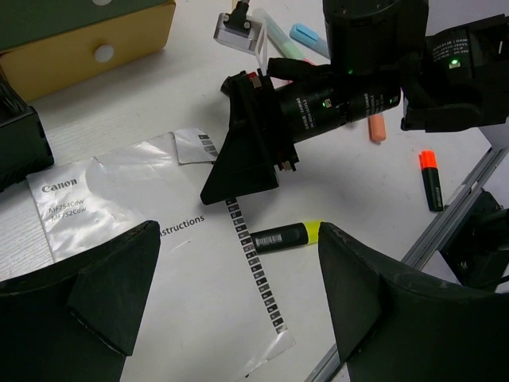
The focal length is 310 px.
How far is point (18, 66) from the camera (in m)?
0.269
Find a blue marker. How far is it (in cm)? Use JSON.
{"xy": [301, 33], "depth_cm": 50.4}
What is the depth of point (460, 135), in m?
0.617
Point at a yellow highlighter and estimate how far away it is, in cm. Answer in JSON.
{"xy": [299, 234], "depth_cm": 37.7}
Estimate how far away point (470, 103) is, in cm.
23.9
